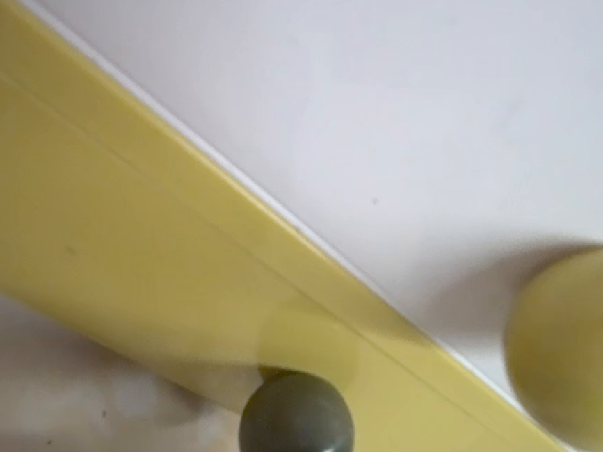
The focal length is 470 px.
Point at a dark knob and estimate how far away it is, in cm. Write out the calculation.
Location: (296, 446)
Opposite edges: (238, 430), (354, 442)
Size in the image = √((354 − 238)² + (442 − 430)²) = 117 px
Real size ≈ 2.6 cm
Depth = focal length × real size ÷ size in the image = 470 × 2.6 ÷ 117 = 10.4 cm
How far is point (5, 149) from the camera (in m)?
0.07
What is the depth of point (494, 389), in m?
0.10
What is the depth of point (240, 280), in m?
0.09
